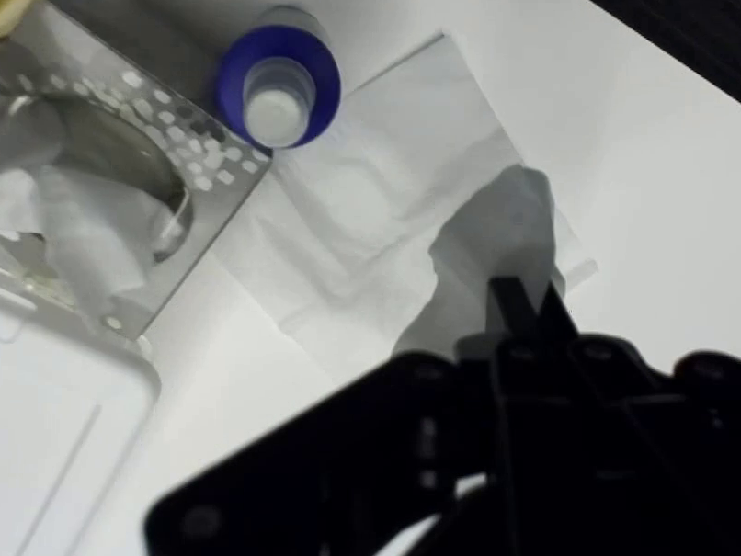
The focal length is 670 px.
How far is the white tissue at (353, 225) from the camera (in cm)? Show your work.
True size ≈ 21.2 cm
Endpoints: (282, 329), (464, 66)
Size in pixels = √((464 − 282)² + (329 − 66)²) = 320 px
Distance = focal length × true size / size in pixels = 670 × 21.2 / 320 = 44.4 cm
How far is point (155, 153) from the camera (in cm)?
28.9
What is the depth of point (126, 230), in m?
0.291
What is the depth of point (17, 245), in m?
0.304
